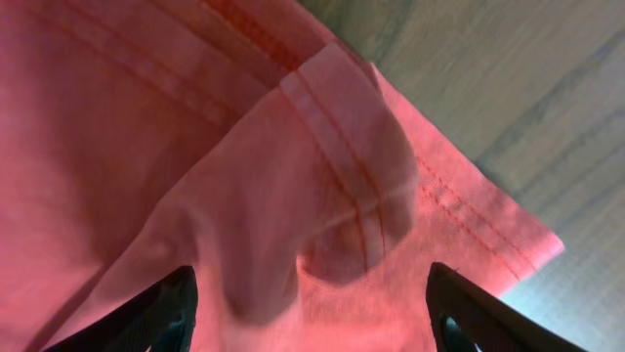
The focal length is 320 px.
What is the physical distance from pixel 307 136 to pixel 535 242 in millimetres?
105

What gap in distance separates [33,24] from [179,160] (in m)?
0.05

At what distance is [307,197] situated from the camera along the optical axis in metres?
0.10

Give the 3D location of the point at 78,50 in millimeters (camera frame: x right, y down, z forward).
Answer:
(-65, -35, 89)

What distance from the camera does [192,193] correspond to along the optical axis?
0.10 metres

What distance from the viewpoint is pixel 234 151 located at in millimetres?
97

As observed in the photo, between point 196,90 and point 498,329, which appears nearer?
point 498,329

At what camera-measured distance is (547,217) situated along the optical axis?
5.02 inches

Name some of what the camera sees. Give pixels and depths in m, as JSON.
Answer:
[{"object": "shirt", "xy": [341, 167], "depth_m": 0.094}]

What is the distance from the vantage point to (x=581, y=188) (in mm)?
126

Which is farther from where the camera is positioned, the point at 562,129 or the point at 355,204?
the point at 562,129

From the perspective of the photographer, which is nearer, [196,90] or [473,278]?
[196,90]

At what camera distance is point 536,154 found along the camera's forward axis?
0.390 feet

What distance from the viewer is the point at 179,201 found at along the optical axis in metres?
0.10

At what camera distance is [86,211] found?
101 millimetres

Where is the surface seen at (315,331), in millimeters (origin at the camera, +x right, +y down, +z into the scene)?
(2, 61, 123)

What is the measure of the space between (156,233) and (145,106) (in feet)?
0.13

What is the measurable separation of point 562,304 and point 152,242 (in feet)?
0.57
